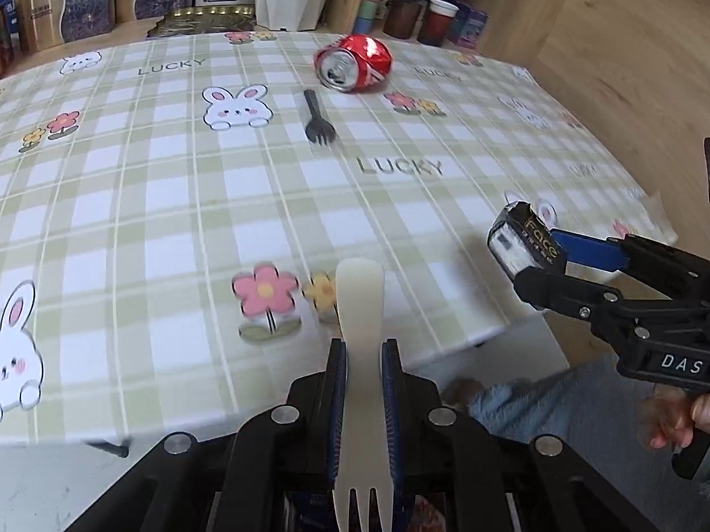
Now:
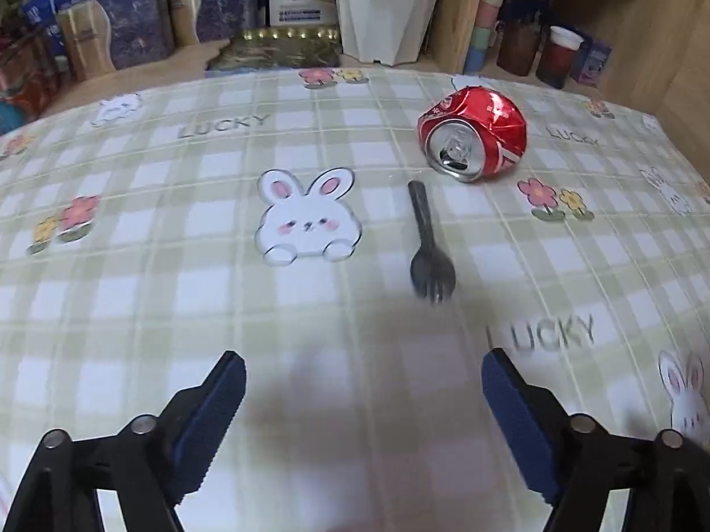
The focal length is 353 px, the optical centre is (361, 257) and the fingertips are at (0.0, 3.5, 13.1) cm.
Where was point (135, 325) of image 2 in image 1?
[120, 169]
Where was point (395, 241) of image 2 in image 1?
[295, 118]
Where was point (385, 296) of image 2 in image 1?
[289, 142]
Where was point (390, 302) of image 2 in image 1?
[293, 144]
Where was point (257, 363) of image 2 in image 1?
[208, 176]
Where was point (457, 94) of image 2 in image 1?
[343, 39]
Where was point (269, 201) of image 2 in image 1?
[210, 102]
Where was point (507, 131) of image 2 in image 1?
[377, 62]
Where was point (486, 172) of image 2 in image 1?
[359, 84]
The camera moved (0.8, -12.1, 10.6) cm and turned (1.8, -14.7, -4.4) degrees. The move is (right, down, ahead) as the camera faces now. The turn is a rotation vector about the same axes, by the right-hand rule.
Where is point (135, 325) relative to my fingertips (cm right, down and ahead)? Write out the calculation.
Match in image 1: (120, 169)
Lens distortion: too large to triangulate
Depth by eye ≈ 18.1 cm
Right of the camera ≈ -13.9 cm
Down from the camera ≈ 4.2 cm
Offset = (right, down, depth) − fingertips = (-13.9, 4.2, 18.1) − (0.0, 3.5, 13.1) = (-13.9, 0.7, 5.0) cm
If I closed now, would that point be between the fingertips? no
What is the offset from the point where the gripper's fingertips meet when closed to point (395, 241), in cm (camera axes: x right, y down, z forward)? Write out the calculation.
Match in image 1: (295, 118)
Lens distortion: too large to triangulate
Depth by eye ≈ 23.7 cm
Right of the camera = (x − centre x) × depth ÷ focal length = (395 − 361) × 23.7 ÷ 353 = 2.3 cm
Down from the camera = (y − centre y) × depth ÷ focal length = (241 − 257) × 23.7 ÷ 353 = -1.1 cm
Offset = (right, down, depth) − fingertips = (2.3, -1.1, 23.7) − (0.0, 3.5, 13.1) = (2.3, -4.6, 10.6) cm
If I closed now, would that point be between the fingertips? no
